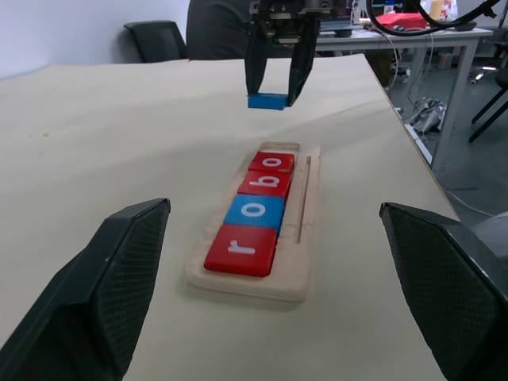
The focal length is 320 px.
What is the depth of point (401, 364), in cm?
9.7
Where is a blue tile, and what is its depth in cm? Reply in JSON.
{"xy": [251, 210], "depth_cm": 17.1}
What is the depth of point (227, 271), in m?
0.140
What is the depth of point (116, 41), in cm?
106.7
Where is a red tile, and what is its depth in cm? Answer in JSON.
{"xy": [242, 250], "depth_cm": 14.5}
